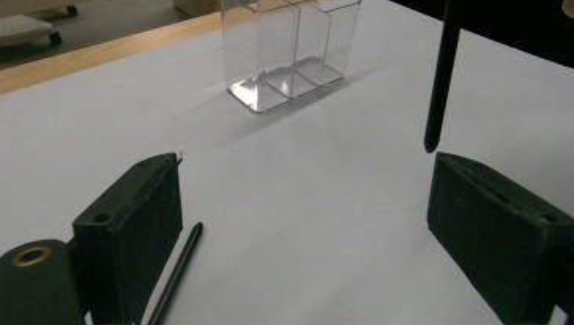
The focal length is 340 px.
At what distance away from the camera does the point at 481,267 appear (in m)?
0.081

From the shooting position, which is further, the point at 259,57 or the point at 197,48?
the point at 197,48

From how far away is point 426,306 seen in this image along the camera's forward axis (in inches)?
8.28

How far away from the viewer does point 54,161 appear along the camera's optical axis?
0.269 m

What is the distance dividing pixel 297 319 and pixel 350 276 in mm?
44

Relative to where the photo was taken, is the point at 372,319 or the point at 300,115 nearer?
the point at 372,319

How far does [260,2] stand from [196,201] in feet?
0.636

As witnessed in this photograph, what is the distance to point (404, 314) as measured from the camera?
0.676 ft

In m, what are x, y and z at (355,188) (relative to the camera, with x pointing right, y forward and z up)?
(0.053, 0.273, -0.020)

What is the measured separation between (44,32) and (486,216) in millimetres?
1940

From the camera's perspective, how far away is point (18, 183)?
0.251 metres

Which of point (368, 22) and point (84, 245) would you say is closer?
point (84, 245)

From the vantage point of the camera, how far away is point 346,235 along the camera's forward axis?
0.241 metres

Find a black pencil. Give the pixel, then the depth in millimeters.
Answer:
[172, 278], 203 millimeters

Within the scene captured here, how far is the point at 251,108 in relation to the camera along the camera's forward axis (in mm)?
333

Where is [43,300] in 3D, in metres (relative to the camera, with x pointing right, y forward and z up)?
(-0.036, 0.049, -0.020)

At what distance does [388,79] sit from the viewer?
0.394m

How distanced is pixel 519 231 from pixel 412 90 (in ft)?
1.098
